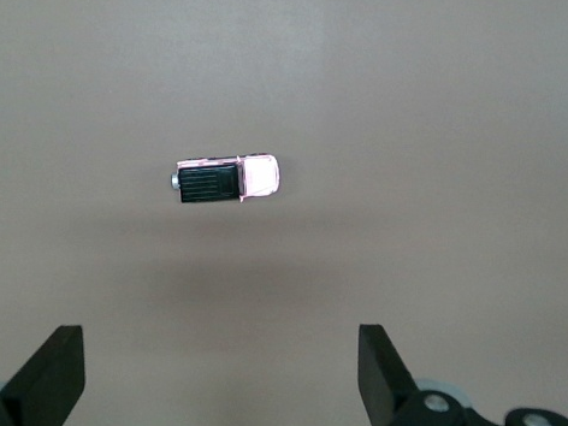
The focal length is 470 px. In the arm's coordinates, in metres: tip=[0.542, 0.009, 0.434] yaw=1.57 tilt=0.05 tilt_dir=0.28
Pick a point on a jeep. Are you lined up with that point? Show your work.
Jeep: pixel (228, 179)
Going straight down, the gripper lands at: (239, 162)
Gap right in the picture: about -0.013 m
Gap up in the picture: about -0.019 m
Picture right, in the arm's axes = (cos(yaw), sin(yaw)) = (cos(1.57), sin(1.57)) = (0.001, 1.000)
Picture up, in the arm's axes = (-sin(yaw), cos(yaw)) = (-1.000, 0.001)
Move = gap right * picture right + gap up * picture up = -0.013 * (0.001, 1.000) + (-0.019) * (-1.000, 0.001) = (0.019, -0.013) m
Target = tip + move = (0.542, 0.009) + (0.019, -0.013) = (0.561, -0.004) m
Length of the move = sqrt(0.019^2 + (-0.013)^2) = 0.023 m
Lined up (within 0.02 m)? 0.023 >= 0.02, so no
